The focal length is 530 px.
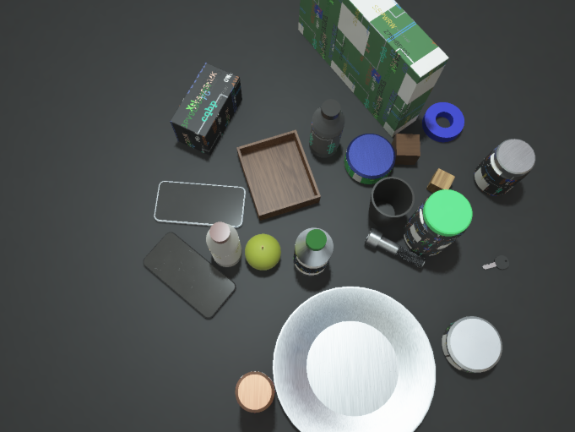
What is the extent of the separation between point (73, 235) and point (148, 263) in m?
0.14

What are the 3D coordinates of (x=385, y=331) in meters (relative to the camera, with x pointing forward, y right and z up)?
(0.866, 0.157, -0.186)

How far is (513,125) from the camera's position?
38.86 inches

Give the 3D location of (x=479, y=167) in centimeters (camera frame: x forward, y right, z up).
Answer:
(92.9, 32.8, 8.2)

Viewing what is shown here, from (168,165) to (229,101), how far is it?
15.8 cm

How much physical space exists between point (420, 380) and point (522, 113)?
519 millimetres

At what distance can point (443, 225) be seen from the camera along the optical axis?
2.590ft

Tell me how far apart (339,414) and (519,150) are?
0.50 metres

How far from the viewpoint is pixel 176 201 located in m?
0.92

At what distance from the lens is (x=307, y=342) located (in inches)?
33.73

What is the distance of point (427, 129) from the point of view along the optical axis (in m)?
0.96

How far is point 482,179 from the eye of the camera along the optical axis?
0.92 meters

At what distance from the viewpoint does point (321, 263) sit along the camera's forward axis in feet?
2.64

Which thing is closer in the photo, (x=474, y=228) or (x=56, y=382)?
(x=56, y=382)

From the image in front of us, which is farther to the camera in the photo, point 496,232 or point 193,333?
point 496,232

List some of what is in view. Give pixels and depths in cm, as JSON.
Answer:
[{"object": "cup", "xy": [390, 200], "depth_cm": 92.2}, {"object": "plate", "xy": [354, 370], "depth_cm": 84.8}, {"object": "can", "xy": [255, 391], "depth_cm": 71.1}]

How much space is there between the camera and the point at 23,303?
870 millimetres
